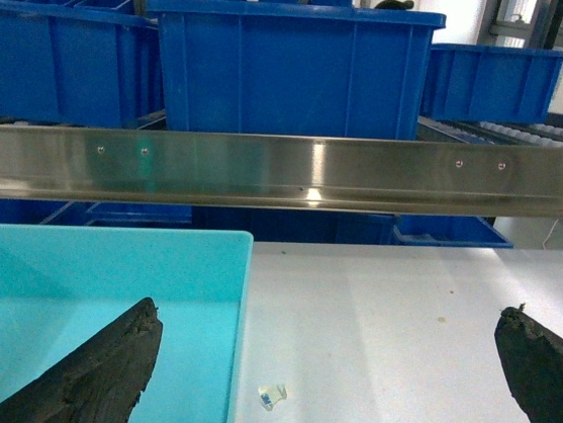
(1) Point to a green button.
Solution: Not found
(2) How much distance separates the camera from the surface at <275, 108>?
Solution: 20.2 inches
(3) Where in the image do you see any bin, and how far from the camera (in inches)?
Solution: <81, 294>, 19.1 inches
